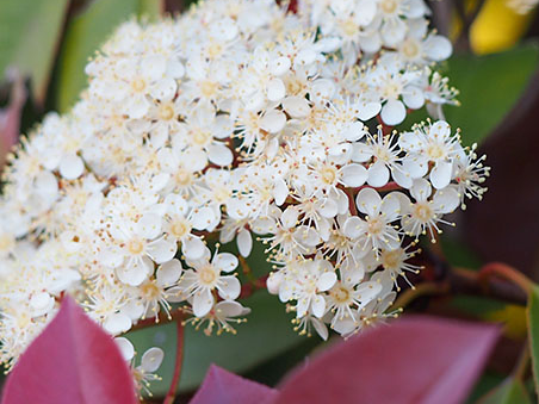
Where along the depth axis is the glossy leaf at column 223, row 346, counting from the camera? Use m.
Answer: 0.219 meters or so.
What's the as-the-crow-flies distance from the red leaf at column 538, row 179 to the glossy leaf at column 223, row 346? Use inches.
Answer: Estimated: 4.3 inches.
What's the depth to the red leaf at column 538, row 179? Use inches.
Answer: Depth: 11.7 inches.
